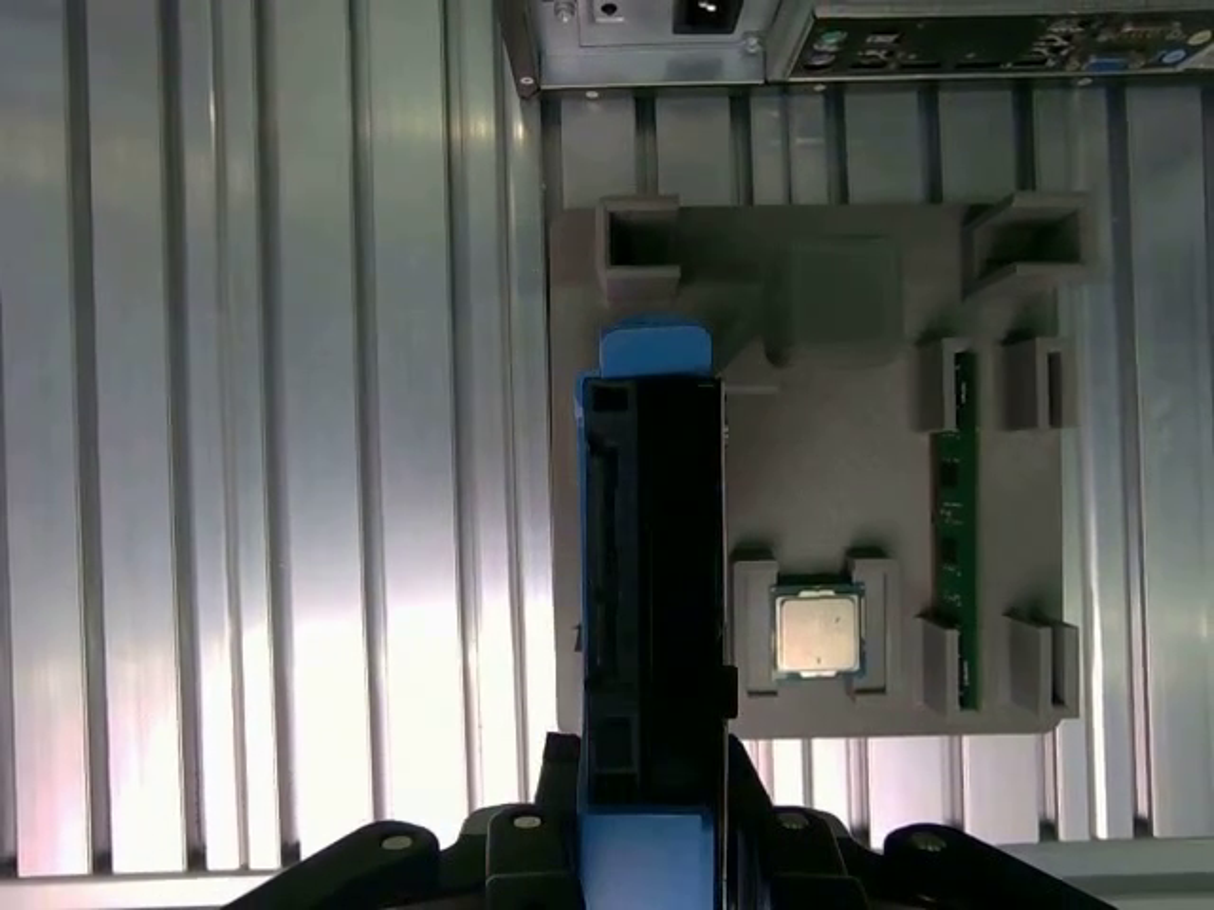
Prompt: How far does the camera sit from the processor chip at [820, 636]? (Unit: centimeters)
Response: 29.1 centimeters

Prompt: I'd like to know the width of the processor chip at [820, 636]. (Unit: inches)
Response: 1.4 inches

